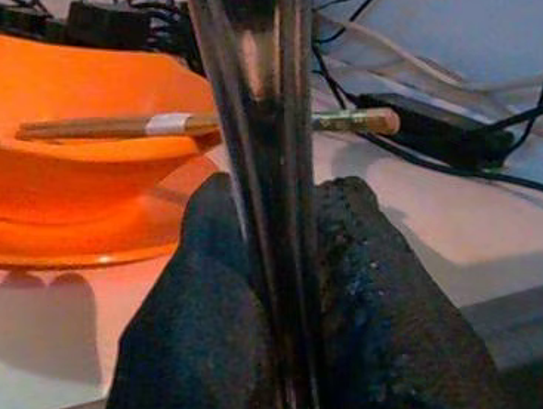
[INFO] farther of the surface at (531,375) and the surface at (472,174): the surface at (472,174)
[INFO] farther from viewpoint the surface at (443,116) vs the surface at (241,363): the surface at (443,116)
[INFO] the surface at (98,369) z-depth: 8 inches
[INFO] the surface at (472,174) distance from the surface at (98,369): 14 inches
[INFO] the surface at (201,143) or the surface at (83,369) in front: the surface at (83,369)
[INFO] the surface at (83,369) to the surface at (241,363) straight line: 6 inches
